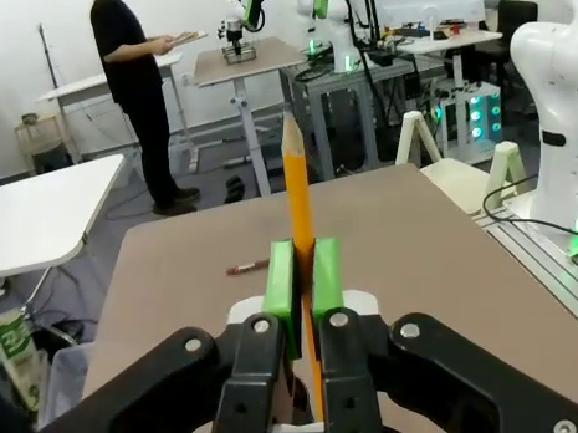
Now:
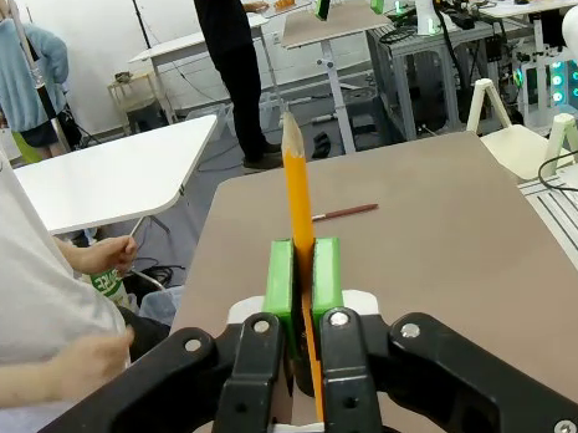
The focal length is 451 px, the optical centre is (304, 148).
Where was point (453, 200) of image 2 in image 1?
[404, 240]
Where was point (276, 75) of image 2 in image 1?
[186, 117]
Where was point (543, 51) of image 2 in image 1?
[463, 87]
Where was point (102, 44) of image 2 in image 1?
[9, 82]
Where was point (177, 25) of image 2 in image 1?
[84, 65]
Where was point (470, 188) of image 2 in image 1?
[421, 225]
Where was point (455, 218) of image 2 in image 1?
[410, 259]
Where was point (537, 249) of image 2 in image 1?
[512, 287]
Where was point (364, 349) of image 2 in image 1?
on the gripper
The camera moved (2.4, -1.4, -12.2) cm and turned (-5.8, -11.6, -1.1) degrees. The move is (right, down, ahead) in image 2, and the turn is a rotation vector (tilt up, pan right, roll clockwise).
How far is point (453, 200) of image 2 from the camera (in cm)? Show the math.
Match in image 1: (404, 240)
Lens distortion: too large to triangulate
Depth by eye: about 76.6 cm
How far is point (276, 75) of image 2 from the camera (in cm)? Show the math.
Match in image 1: (186, 117)
Lens distortion: small
With the camera's turn undone = (186, 117) rotated by (5.8, 11.6, 1.1) degrees = (280, 71)
Disparity in x = 280 - 276 = 4 px, too small to triangulate
Depth by eye: about 443.0 cm
